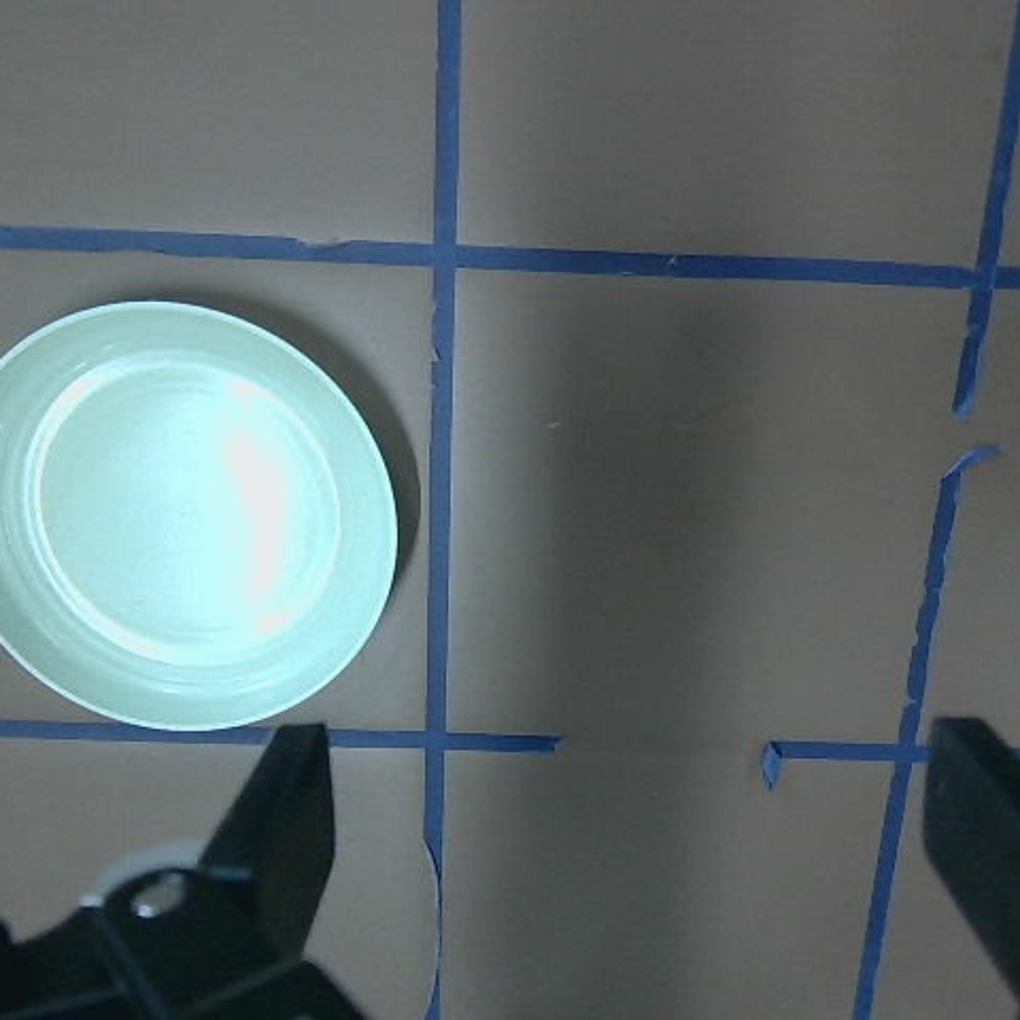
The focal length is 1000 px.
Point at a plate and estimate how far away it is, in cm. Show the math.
Pixel: (177, 511)
Opposite edges: (171, 302), (171, 729)
Apparent span = 729 − 302 = 427 px
Real span ≈ 20.0 cm
Distance from the camera = focal length × real span / apparent span = 1000 × 20.0 / 427 = 46.8 cm
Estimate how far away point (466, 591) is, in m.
0.475
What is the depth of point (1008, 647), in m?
0.491
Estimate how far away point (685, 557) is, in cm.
47.3
